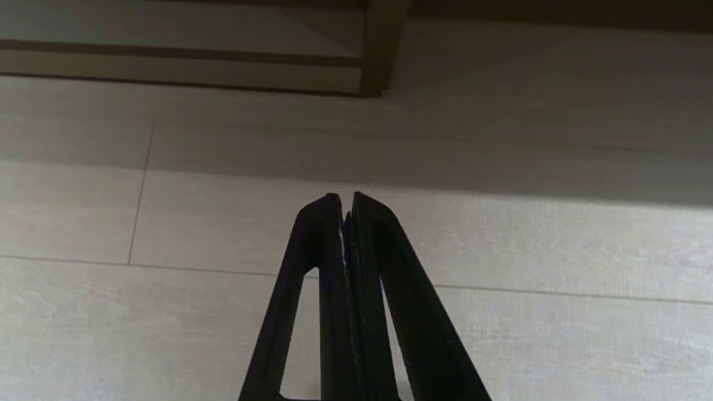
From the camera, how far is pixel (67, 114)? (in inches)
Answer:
31.0 inches
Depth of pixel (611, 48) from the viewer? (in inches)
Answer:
35.5 inches
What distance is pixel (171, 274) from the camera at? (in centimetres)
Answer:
71.1 centimetres
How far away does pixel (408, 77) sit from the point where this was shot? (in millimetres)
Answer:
856 millimetres
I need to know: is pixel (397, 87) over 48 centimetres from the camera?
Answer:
yes
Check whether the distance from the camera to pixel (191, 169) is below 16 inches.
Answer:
no
